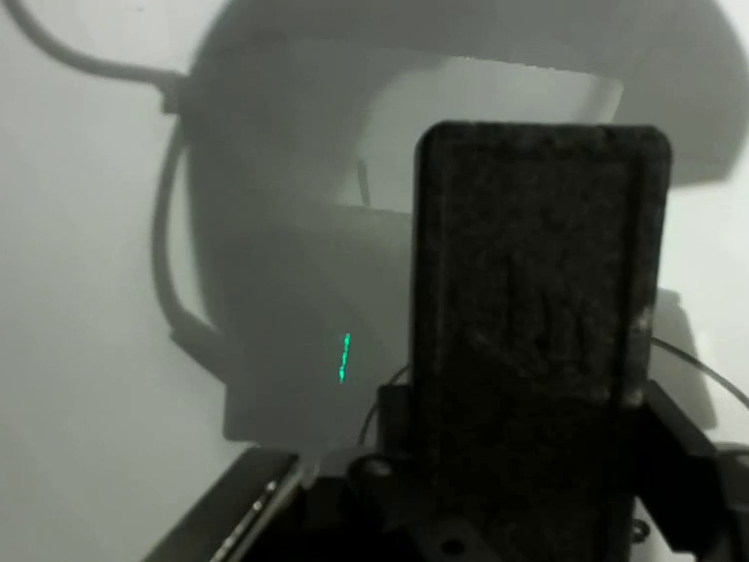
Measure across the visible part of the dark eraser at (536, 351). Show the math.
Physical size: about 5.2 cm
Opposite edges: (410, 347), (649, 355)
Size in pixels = sqrt((649 - 410)^2 + (355 - 347)^2) = 239 px
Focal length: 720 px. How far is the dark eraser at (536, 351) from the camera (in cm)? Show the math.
Distance = focal length * physical size / size in pixels = 720 * 5.2 / 239 = 15.7 cm
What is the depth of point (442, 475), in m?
0.160
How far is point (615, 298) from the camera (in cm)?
15.6
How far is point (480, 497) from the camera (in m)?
0.160
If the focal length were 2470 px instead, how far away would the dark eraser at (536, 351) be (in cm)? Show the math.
Distance = focal length * physical size / size in pixels = 2470 * 5.2 / 239 = 53.7 cm
